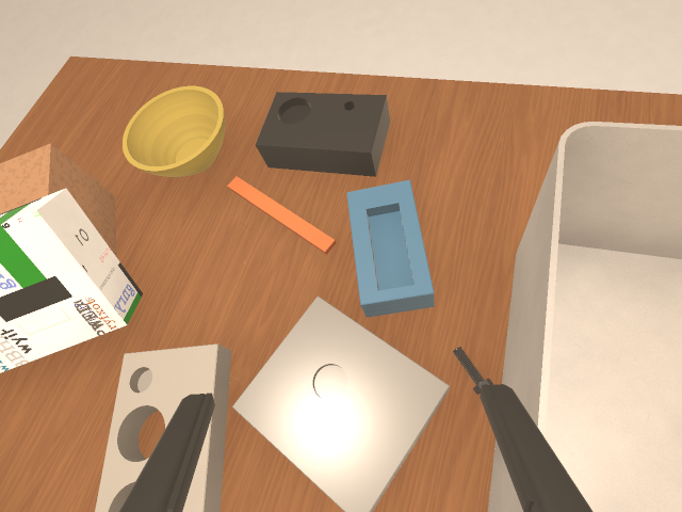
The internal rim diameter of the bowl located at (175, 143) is 7.5 cm.
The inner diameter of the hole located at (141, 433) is 3.0 cm.
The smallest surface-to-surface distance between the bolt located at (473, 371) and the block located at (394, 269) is 2.9 cm.
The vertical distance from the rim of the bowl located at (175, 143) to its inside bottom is 3.4 cm.
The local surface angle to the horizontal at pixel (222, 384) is 90 degrees.
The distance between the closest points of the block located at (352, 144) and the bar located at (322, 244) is 2.1 cm.
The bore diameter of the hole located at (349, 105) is 0.9 cm.
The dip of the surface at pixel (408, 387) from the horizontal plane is 0 degrees.
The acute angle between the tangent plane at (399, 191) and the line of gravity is 90 degrees.
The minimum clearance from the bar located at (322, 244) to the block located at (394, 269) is 1.4 cm.
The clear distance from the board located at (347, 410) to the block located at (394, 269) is 0.8 cm.
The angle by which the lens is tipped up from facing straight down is 28 degrees.
